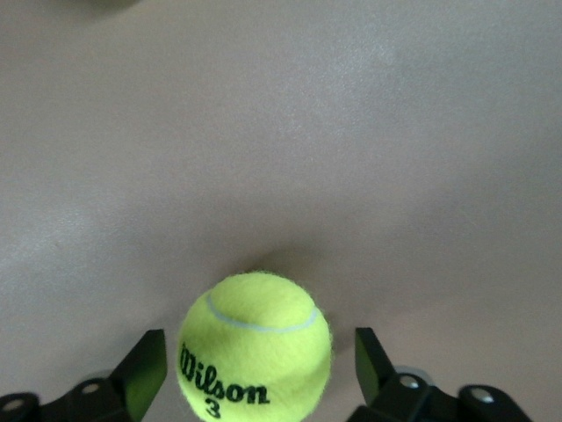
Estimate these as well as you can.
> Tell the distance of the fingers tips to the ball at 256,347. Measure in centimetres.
4.0 cm
